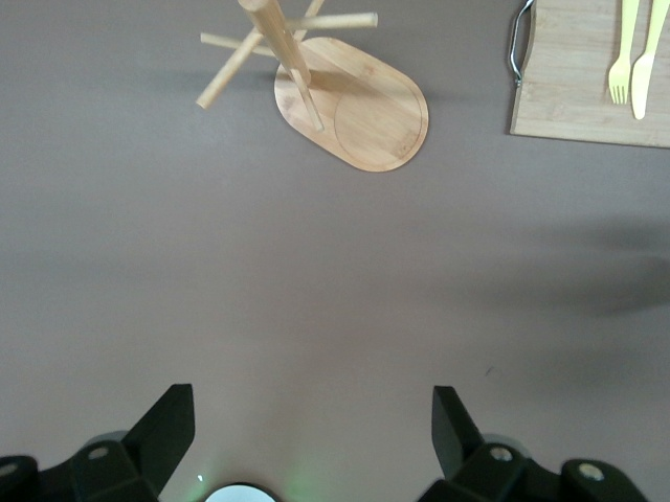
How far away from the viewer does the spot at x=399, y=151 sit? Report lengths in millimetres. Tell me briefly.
Estimated at 562 mm.

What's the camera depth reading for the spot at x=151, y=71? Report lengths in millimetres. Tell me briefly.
Roughly 559 mm.

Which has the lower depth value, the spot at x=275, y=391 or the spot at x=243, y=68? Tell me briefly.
Closer: the spot at x=243, y=68

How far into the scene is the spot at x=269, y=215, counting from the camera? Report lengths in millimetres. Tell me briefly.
Close to 598 mm.

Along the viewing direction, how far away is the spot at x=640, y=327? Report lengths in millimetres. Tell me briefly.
The camera is 618 mm from the spot at x=640, y=327.

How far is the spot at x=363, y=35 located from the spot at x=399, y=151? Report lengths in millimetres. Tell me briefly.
I'd say 161 mm.

